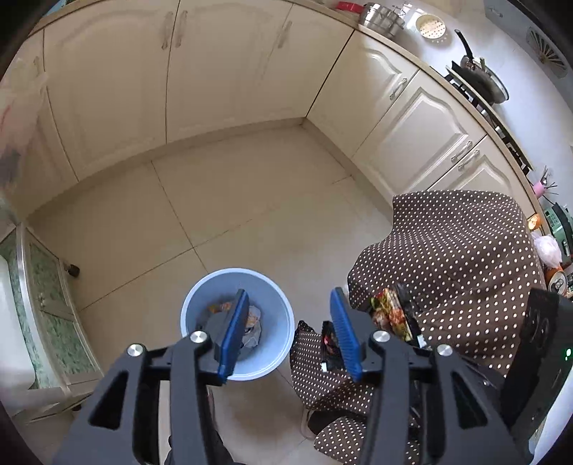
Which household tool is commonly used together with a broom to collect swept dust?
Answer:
A dustpan
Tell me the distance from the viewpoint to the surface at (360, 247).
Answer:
Somewhere near 101.5 cm.
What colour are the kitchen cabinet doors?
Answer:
The cabinet doors are cream.
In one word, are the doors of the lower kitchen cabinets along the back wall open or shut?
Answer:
Shut
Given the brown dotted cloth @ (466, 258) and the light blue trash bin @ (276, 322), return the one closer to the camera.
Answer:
That would be the brown dotted cloth.
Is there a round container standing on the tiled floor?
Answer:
Yes, a round container is standing on the floor.
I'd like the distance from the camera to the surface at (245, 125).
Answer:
103.1 cm from the camera.
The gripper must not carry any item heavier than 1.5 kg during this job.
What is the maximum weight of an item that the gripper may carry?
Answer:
1.5 kg
